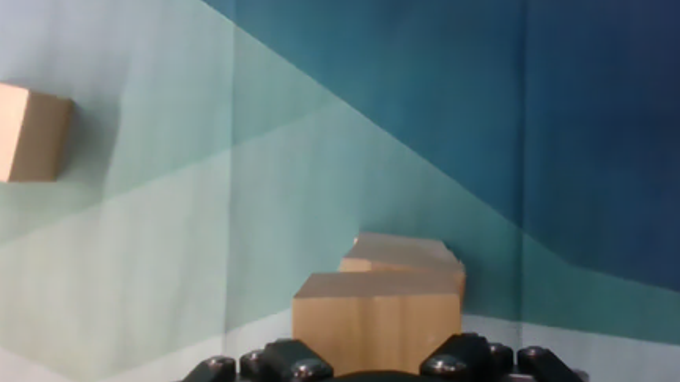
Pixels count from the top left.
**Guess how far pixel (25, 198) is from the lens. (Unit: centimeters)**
Roughly 52.1cm

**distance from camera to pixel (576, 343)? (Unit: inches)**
Roughly 19.1in

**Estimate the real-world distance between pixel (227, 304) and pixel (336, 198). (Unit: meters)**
Roughly 0.105m

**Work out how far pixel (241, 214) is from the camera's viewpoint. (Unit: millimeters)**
Roughly 507mm

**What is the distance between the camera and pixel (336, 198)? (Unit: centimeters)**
Roughly 50.1cm

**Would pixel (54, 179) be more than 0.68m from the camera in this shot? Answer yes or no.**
No

